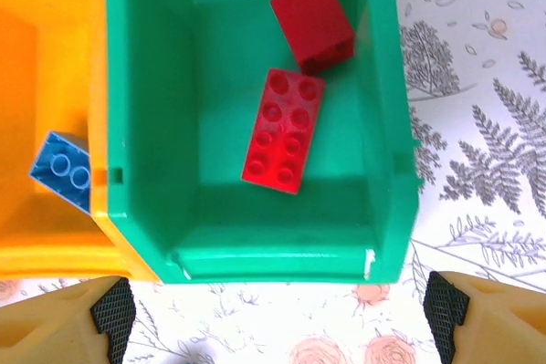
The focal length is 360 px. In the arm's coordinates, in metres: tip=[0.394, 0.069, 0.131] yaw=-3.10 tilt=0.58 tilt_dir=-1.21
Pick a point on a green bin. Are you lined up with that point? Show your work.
Green bin: at (153, 119)
Where the gripper would land: (308, 248)
Gap right in the picture ≈ -0.068 m
Gap up in the picture ≈ 0.059 m
Picture right, in the arm's axes = (cos(yaw), sin(yaw)) = (cos(-3.10), sin(-3.10)) = (-0.999, -0.042)
Picture up, in the arm's axes = (-sin(yaw), cos(yaw)) = (0.042, -0.999)
Move = gap right × picture right + gap up × picture up = -0.068 × (-0.999, -0.042) + 0.059 × (0.042, -0.999) = (0.070, -0.056) m
Target = tip + move = (0.394, 0.069) + (0.070, -0.056) = (0.464, 0.013) m
Distance to move = √(0.070² + (-0.056)²) = 0.090 m
Lined up (within 0.02 m)? 0.090 ≥ 0.02, so no
